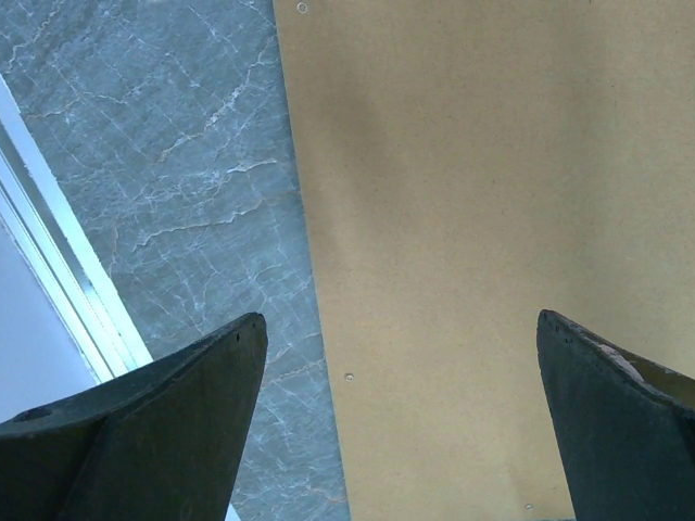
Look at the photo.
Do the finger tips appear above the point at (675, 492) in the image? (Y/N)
Y.
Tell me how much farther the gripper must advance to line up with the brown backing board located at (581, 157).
98 millimetres or so.
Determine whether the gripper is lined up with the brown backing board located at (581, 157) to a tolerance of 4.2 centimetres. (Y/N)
N
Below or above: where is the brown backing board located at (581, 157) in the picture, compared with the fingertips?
The brown backing board located at (581, 157) appears above the fingertips in the picture.
